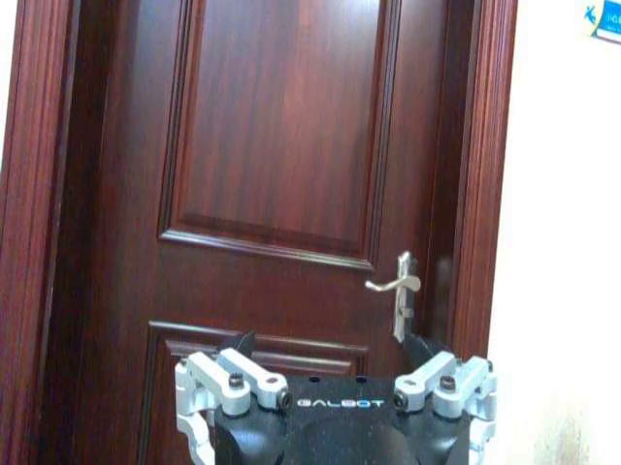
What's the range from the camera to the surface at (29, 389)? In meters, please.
0.492 meters
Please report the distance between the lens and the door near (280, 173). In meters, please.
0.651 meters
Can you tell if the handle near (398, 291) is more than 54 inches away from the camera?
no
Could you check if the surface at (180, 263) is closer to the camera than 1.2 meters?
yes
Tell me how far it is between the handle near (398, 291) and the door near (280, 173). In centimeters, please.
30.8 centimeters
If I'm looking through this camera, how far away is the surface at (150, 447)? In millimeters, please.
615 millimeters
